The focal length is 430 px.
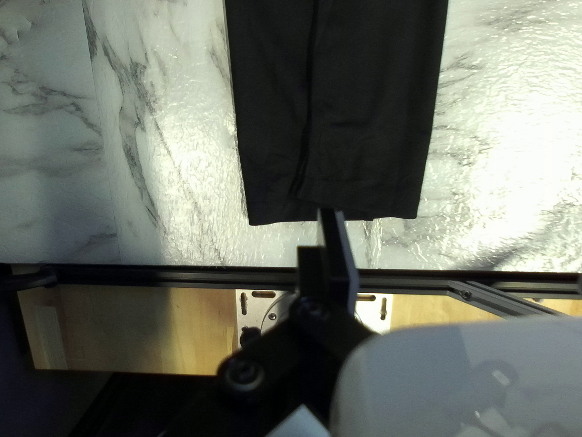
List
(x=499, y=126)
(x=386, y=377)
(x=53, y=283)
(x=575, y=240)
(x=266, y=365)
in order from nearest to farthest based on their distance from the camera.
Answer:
(x=386, y=377) → (x=266, y=365) → (x=499, y=126) → (x=575, y=240) → (x=53, y=283)

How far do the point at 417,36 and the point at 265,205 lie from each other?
0.732ft

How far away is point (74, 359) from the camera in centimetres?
58.7

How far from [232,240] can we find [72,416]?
501 mm

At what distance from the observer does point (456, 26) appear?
1.408ft

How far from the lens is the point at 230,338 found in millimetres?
561

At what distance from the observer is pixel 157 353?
0.576 metres

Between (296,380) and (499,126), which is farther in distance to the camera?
(499,126)

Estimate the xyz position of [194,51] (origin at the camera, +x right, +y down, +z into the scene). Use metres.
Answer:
(-0.098, -0.168, 0.450)

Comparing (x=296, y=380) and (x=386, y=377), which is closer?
(x=386, y=377)

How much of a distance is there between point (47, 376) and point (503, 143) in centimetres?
70.7

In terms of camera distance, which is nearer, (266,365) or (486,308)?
(266,365)

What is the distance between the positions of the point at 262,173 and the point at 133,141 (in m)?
0.146

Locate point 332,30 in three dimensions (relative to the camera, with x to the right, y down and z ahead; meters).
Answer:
(0.040, -0.180, 0.432)

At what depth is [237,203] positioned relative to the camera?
49.7cm

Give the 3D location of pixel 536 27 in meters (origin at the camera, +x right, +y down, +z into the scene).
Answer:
(0.229, -0.178, 0.425)

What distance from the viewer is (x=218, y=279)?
0.517 meters

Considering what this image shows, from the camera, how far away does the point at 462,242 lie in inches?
19.47

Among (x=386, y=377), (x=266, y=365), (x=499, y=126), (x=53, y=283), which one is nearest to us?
(x=386, y=377)

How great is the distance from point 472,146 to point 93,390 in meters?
0.768

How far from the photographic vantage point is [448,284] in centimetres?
50.1

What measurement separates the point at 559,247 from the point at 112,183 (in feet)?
1.635

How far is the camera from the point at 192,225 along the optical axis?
1.669ft
